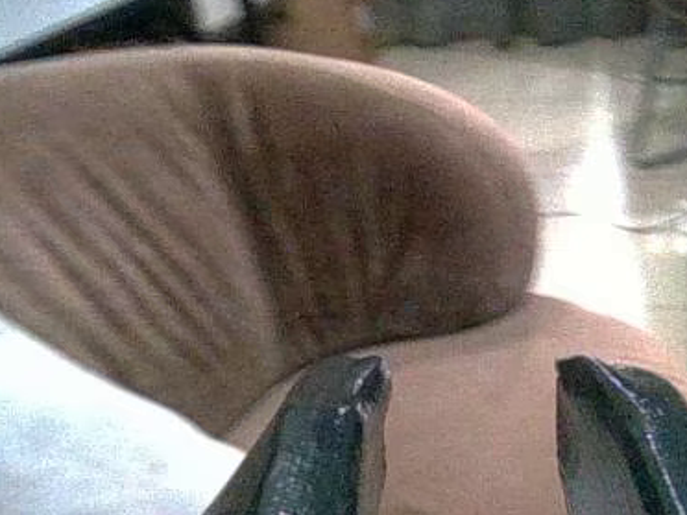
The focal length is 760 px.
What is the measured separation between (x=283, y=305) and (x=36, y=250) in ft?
0.791

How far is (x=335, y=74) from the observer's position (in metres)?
0.772

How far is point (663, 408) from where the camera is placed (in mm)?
75

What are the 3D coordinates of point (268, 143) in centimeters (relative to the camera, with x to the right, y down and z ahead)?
(-7.1, -10.9, 74.9)

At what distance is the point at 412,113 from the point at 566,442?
687 millimetres

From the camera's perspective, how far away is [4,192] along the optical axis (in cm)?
61.6

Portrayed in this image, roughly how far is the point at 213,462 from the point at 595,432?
0.372 meters

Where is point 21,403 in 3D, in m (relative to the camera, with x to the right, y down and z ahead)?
(-0.152, 0.070, 0.368)

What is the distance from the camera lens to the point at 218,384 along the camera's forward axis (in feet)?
2.338

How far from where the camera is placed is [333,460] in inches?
2.73

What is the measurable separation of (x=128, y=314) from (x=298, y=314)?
0.183m

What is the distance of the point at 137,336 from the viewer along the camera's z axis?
654 millimetres

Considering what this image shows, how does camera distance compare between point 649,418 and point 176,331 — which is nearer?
point 649,418

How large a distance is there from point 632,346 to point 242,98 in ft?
1.497

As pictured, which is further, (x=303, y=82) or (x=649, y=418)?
(x=303, y=82)

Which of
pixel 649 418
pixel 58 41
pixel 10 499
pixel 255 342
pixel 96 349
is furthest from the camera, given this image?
pixel 58 41

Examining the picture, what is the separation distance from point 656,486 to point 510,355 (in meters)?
0.697

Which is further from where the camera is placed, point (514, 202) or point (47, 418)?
point (514, 202)

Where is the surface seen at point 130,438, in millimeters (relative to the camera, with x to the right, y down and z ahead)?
(-110, 94, 395)

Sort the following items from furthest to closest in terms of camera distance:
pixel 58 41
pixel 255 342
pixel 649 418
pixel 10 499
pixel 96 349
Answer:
pixel 58 41
pixel 255 342
pixel 96 349
pixel 10 499
pixel 649 418

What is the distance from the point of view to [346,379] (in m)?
0.084

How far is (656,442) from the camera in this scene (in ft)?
0.228

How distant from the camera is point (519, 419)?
64.7 centimetres
